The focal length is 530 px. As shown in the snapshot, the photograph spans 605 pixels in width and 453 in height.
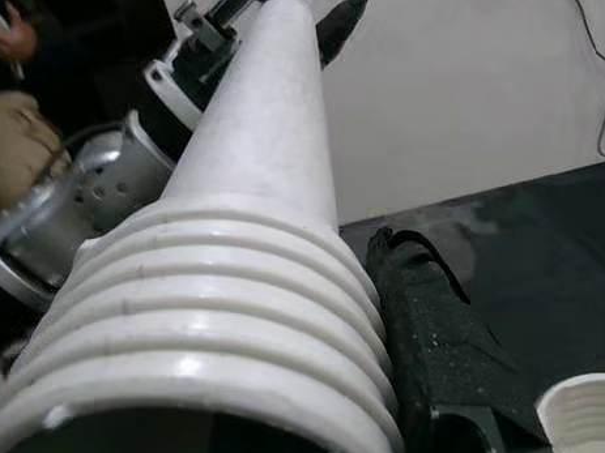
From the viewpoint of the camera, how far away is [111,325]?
0.221 ft

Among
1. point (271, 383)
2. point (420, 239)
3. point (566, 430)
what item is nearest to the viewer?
point (271, 383)

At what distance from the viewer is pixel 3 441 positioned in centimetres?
6.6

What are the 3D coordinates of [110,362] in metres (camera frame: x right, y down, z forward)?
(-0.023, 0.016, 0.064)

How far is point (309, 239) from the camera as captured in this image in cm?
7.2

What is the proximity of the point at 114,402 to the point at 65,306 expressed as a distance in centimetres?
2.0

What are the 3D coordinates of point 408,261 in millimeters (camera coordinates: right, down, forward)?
(17, 5, 84)

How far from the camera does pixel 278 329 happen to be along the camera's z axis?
6.4 centimetres

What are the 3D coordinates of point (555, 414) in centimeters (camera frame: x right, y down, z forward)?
(11.3, 8.4, 23.9)

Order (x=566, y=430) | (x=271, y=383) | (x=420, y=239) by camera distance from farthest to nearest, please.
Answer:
(x=566, y=430), (x=420, y=239), (x=271, y=383)

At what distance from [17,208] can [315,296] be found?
269 mm

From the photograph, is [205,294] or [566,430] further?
[566,430]

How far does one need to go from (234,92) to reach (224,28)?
0.14m

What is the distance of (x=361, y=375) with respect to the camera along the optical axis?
64 millimetres

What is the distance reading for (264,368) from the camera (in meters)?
0.06

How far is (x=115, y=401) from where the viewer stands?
61 mm

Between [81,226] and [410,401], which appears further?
[81,226]

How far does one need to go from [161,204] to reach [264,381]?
3.1cm

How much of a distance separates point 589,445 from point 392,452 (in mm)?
212

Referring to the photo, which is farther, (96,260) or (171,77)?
(171,77)

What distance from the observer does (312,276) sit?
0.07 metres

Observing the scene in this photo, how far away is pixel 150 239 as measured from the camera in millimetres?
72

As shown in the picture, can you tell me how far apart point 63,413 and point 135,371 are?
0.034ft
